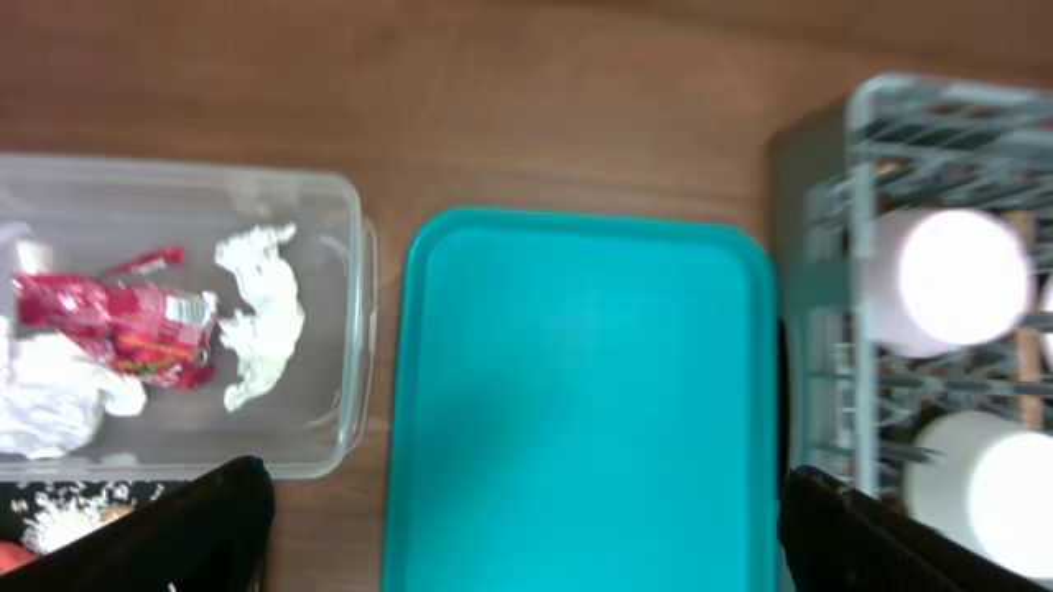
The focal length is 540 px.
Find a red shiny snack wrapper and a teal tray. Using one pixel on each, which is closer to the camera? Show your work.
Red shiny snack wrapper: at (140, 326), depth ≈ 38.3 cm
Teal tray: at (583, 482), depth ≈ 42.8 cm
Comparison: 38.3 < 42.8
Answer: red shiny snack wrapper
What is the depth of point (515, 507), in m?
0.420
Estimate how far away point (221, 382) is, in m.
0.403
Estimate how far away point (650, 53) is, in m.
0.482
